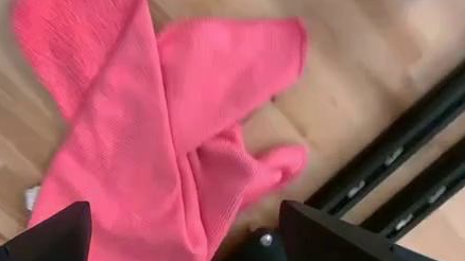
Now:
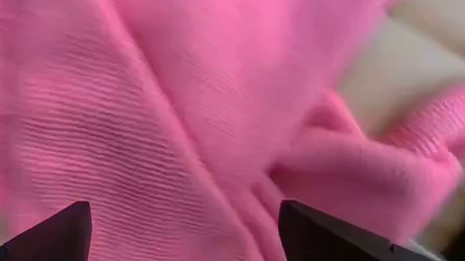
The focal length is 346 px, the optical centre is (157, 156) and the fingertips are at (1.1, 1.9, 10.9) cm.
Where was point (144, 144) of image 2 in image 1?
[150, 116]
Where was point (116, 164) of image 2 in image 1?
[136, 122]
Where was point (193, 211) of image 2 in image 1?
[158, 155]
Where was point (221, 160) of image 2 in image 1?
[179, 137]
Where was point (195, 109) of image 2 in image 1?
[178, 110]
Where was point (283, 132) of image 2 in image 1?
[210, 133]
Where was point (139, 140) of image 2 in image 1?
[148, 113]
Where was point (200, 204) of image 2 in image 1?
[162, 153]
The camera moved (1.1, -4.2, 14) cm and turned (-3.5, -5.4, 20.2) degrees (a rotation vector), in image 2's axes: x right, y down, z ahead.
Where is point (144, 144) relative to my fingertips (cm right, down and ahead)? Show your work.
Same point in image 1: (150, 116)
Lens distortion: small
Without the rotation = (150, 116) rotated by (3.5, 5.4, -20.2) degrees = (165, 94)
Parallax in y = 94 - 144 = -50 px
Pixels from centre = 94 - 156 = -62 px
Depth = (focal length * move down - pixels from centre * move ahead) / parallax = (346 * (-4.2) - (-62) * 14) / (-50) = (-1453.2 - (-868)) / (-50) = -585.2 / (-50) = 11.7 cm
Right of the camera = (x - centre x) * depth / focal length = (144 - 157) * 11.7 / 346 = -0.4 cm
Down from the camera = (y - centre y) * depth / focal length = (144 - 156) * 11.7 / 346 = -0.4 cm
From the fingertips = (right, down, depth) - fingertips = (-0.4, -0.4, 11.7) - (1.1, 1.9, 10.9) = (-1.5, -2.3, 0.8) cm
Between the fingers? no
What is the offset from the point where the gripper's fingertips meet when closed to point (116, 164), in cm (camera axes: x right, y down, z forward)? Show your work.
Same point in image 1: (136, 122)
Lens distortion: small
Without the rotation = (136, 122) rotated by (3.5, 5.4, -20.2) degrees = (154, 105)
Parallax in y = 105 - 164 = -59 px
Pixels from centre = 105 - 156 = -51 px
Depth = (focal length * move down - pixels from centre * move ahead) / parallax = (346 * (-4.2) - (-51) * 14) / (-59) = (-1453.2 - (-714)) / (-59) = -739.2 / (-59) = 12.5 cm
Right of the camera = (x - centre x) * depth / focal length = (116 - 157) * 12.5 / 346 = -1.5 cm
Down from the camera = (y - centre y) * depth / focal length = (164 - 156) * 12.5 / 346 = 0.3 cm
From the fingertips = (right, down, depth) - fingertips = (-1.5, 0.3, 12.5) - (1.1, 1.9, 10.9) = (-2.6, -1.6, 1.6) cm
Between the fingers? no
